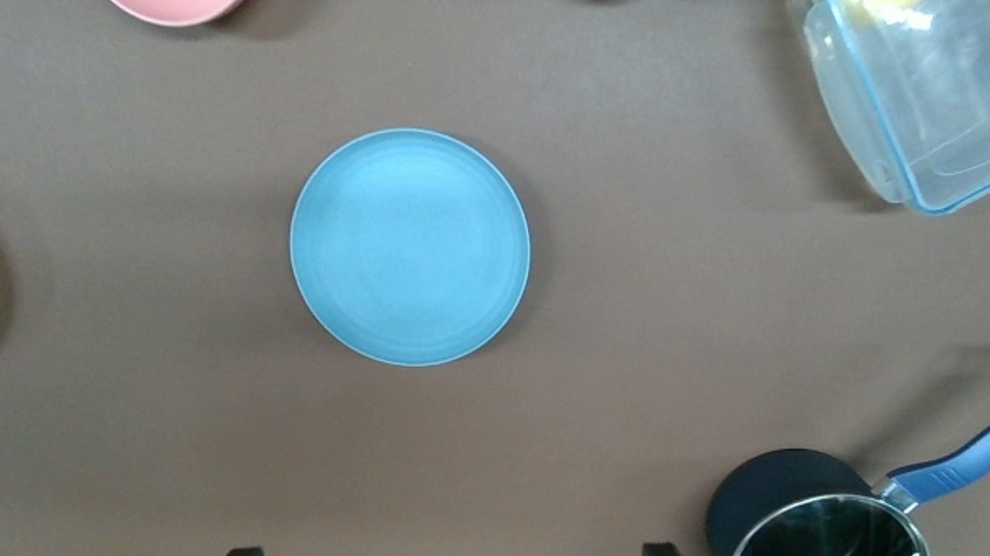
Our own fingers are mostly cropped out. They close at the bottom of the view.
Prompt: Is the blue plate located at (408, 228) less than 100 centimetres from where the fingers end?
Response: yes

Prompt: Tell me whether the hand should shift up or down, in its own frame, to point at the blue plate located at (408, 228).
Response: up

